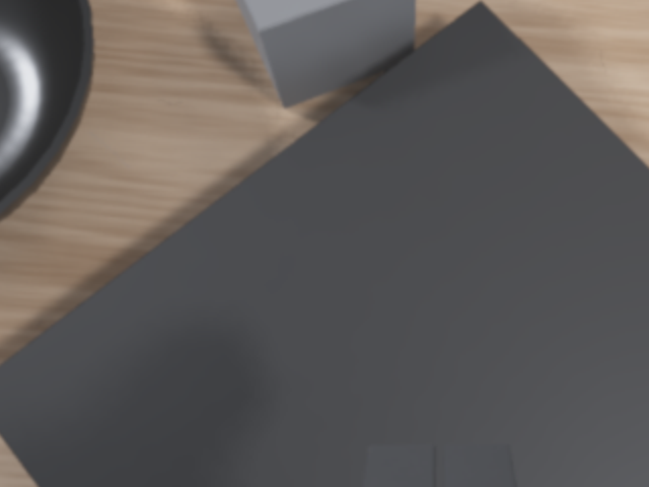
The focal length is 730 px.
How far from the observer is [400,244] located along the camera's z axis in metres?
0.24

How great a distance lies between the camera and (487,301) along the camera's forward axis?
23.0 cm

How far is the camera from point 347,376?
0.747ft

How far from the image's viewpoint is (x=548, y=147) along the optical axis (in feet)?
0.80

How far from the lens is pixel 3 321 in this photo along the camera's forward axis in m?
0.28

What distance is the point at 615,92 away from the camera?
27.9 cm

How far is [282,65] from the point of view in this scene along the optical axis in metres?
0.26

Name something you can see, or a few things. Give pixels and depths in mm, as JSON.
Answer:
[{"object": "box", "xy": [398, 327], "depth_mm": 230}]
